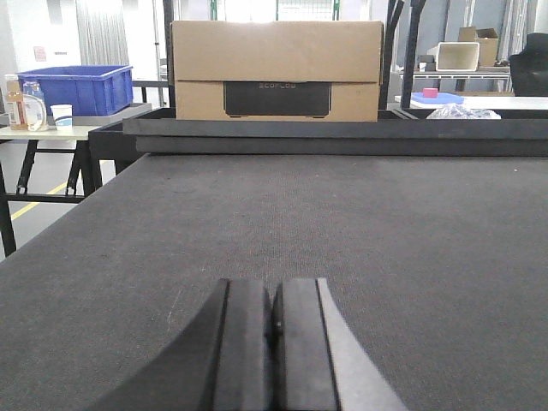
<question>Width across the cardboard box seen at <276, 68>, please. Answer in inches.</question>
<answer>8.5in</answer>
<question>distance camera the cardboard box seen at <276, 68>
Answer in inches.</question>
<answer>37.8in</answer>
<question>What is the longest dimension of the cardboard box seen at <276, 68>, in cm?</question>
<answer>46.7cm</answer>
